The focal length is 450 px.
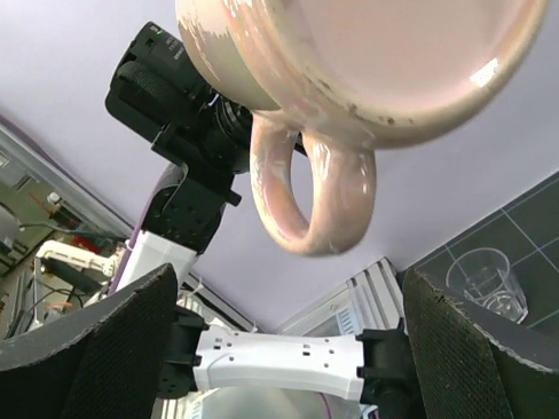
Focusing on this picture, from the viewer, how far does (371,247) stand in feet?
2.69

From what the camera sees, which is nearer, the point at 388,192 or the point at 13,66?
the point at 13,66

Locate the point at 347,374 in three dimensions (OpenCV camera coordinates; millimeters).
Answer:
(77, 188, 498)

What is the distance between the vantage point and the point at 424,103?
10.6 centimetres

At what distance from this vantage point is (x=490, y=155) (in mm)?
736

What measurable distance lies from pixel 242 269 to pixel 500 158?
48.8 centimetres

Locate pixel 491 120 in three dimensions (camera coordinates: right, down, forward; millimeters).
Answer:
(340, -142, 705)

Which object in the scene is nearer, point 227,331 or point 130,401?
point 130,401

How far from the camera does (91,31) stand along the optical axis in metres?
0.61

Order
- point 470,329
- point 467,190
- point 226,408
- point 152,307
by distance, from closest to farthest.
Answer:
1. point 470,329
2. point 152,307
3. point 467,190
4. point 226,408

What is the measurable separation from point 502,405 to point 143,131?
1.014 ft

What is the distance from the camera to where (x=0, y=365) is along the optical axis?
0.232ft

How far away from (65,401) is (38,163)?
2.239 ft

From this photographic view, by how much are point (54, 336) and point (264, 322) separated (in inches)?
32.62

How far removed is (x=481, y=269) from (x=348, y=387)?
0.26m

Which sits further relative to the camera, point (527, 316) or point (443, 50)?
point (527, 316)

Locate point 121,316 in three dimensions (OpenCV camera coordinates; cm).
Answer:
(-3.7, 2.5, 10.5)

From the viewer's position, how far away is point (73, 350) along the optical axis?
0.08m

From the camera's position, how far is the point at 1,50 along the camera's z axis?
0.61 m

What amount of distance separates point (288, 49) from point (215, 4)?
0.95 inches

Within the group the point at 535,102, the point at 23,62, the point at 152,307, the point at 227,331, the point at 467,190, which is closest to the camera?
the point at 152,307

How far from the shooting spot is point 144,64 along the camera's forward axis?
30.3cm

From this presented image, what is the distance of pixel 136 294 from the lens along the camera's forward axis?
117mm
